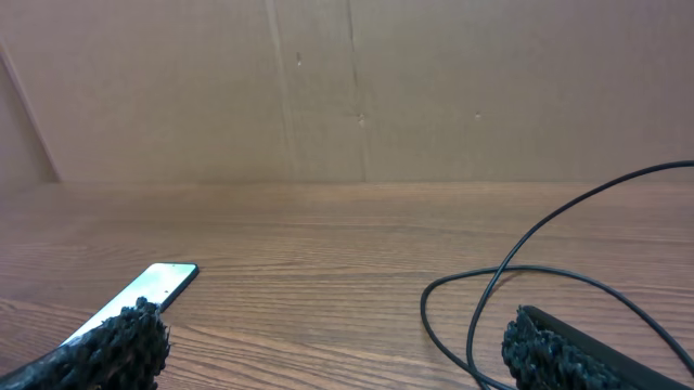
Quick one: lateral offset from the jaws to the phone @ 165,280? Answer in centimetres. left 22.3
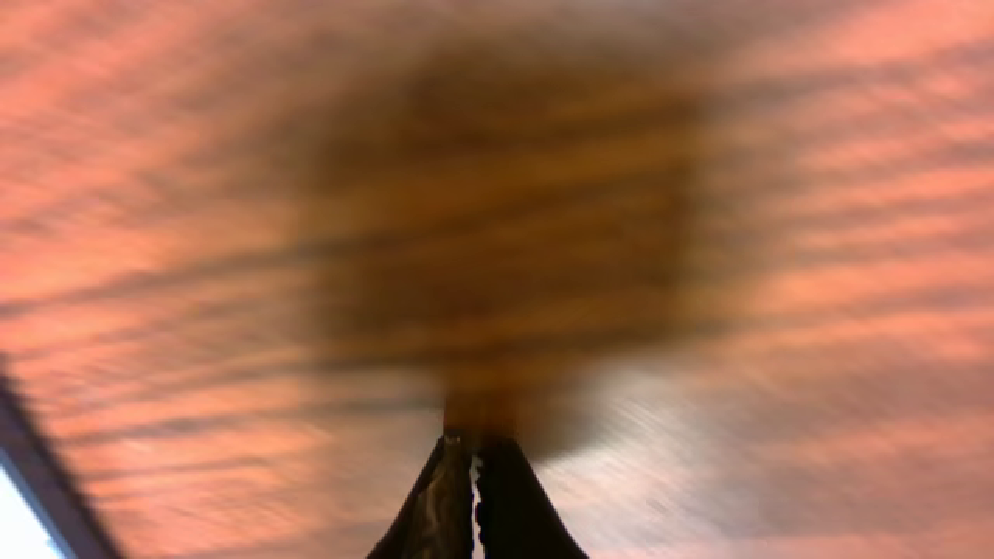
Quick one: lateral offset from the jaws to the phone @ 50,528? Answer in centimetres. left 9.1
